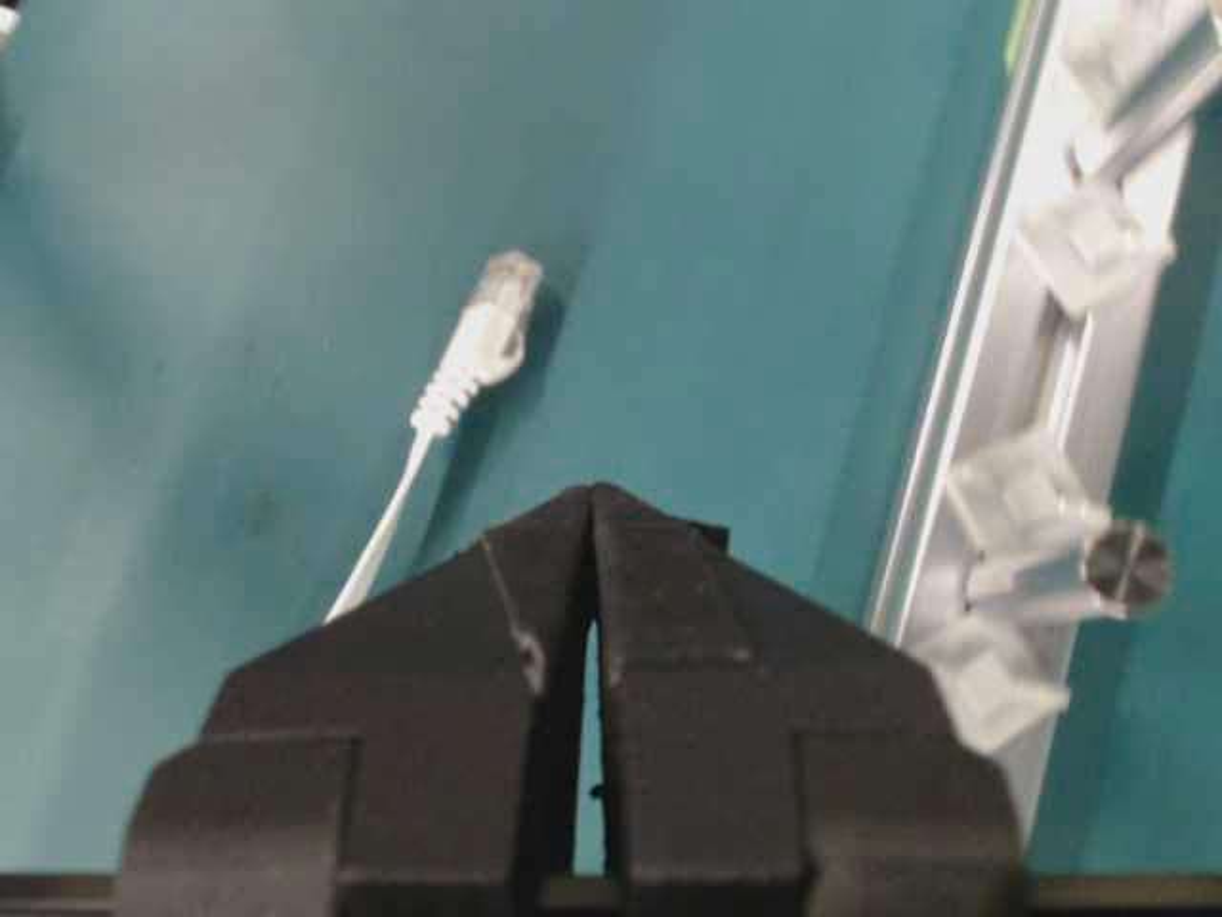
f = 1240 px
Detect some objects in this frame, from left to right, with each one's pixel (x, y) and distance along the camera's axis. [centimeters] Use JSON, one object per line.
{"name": "white ethernet cable", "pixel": [485, 346], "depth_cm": 23.1}
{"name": "metal rail fixture", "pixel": [1018, 438], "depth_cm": 20.9}

